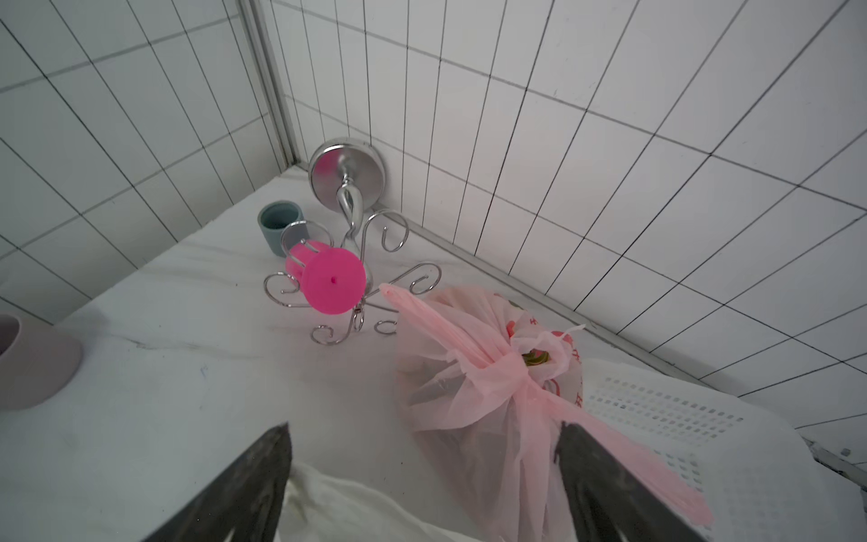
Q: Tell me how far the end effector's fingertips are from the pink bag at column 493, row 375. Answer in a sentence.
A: The gap is 19.4cm.
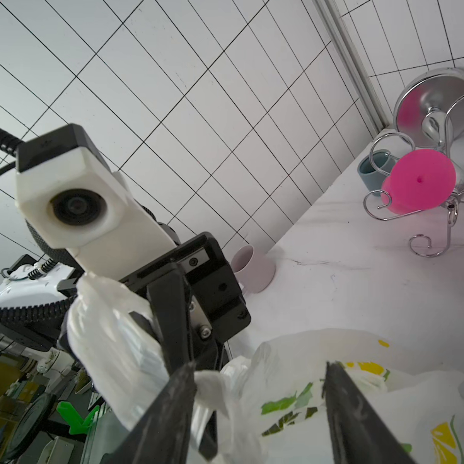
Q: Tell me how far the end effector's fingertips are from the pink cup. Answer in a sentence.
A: The gap is 35.8cm.
